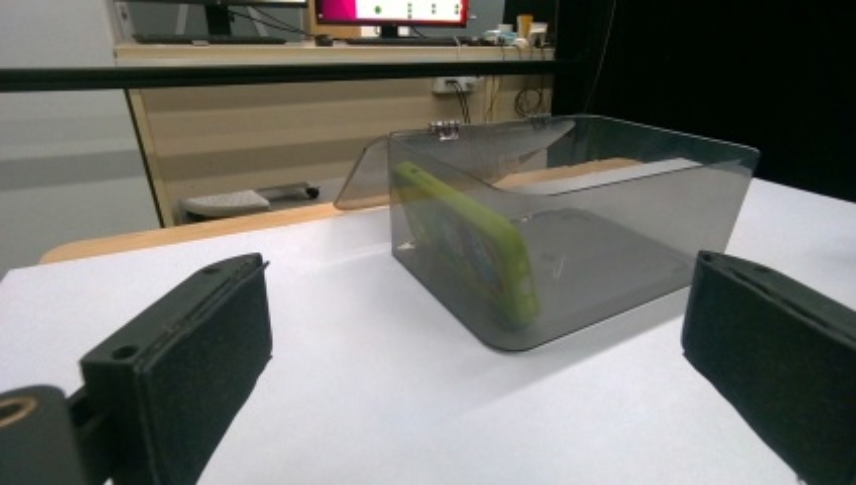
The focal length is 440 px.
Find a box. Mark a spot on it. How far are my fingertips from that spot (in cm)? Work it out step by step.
Where the fingertips would meet: pixel (466, 271), depth ≈ 11.4 cm
Box: pixel (606, 223), depth ≈ 24.2 cm
Ahead = object depth - fingertip depth = 24.2 - 11.4 = 12.8 cm
Right of the fingertips ≈ 8.9 cm
Down from the fingertips ≈ -1.8 cm
Straight-line distance = sqrt(ahead^2 + right^2 + down^2) = sqrt(12.8^2 + 8.9^2 + (-1.8)^2) = 15.7 cm
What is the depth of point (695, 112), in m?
1.370
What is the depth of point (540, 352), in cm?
25.9
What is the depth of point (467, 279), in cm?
26.4
